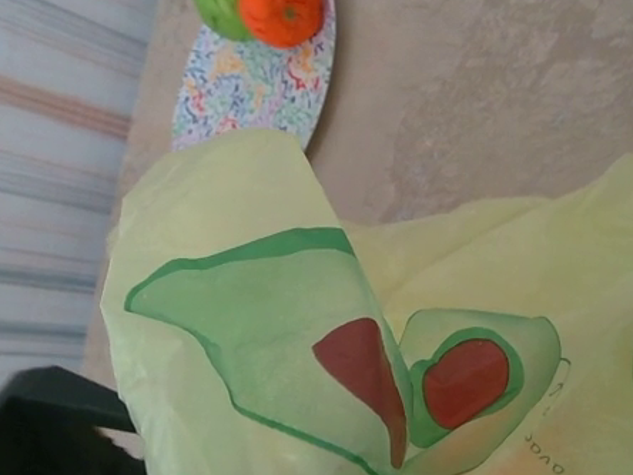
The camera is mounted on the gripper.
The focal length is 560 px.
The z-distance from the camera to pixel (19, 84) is 0.710 m.
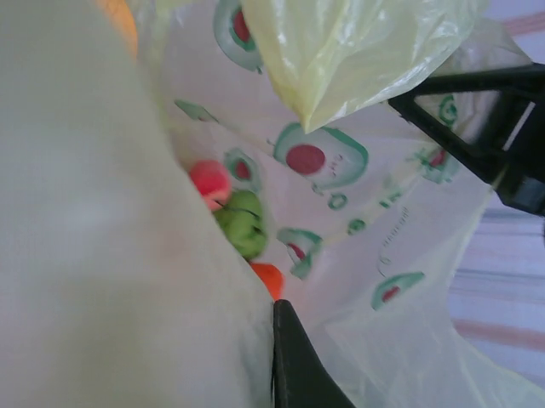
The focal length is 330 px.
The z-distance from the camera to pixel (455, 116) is 0.214 m.
